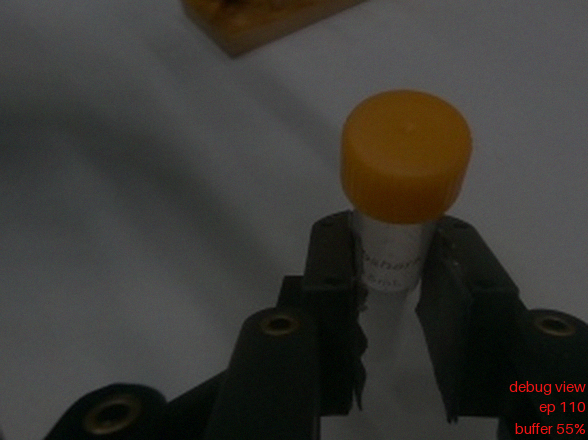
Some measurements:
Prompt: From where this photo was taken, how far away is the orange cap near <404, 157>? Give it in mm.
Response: about 57 mm

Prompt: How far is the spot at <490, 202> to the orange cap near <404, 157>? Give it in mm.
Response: about 199 mm

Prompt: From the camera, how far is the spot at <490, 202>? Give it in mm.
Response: about 234 mm

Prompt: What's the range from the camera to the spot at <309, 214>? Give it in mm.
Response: about 238 mm

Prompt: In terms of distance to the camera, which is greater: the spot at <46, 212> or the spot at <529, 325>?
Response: the spot at <46, 212>

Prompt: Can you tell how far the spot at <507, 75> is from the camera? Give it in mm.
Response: about 290 mm

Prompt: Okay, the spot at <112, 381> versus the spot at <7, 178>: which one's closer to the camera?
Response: the spot at <112, 381>

